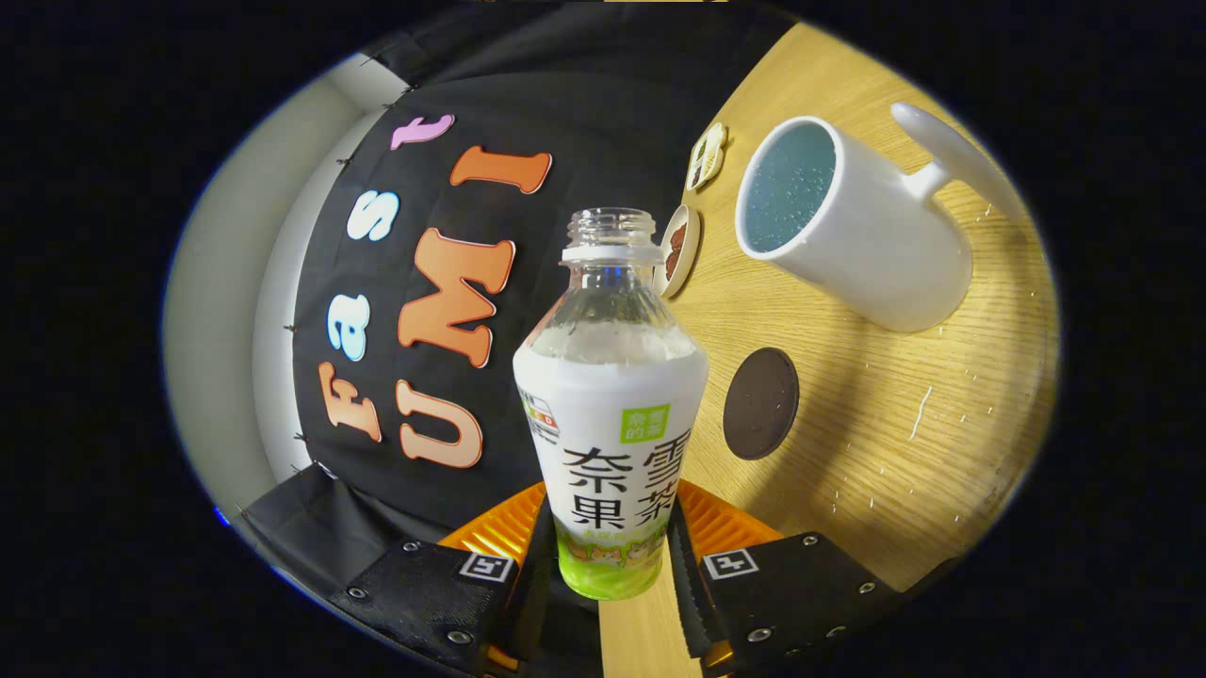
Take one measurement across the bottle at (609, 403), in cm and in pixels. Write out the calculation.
True size ≈ 5.1 cm
Endpoints: (530, 422), (706, 380)
Apparent size = √((706 - 530)² + (422 - 380)²) = 181 px
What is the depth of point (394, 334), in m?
0.704
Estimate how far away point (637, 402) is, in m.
0.073
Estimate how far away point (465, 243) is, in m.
0.667
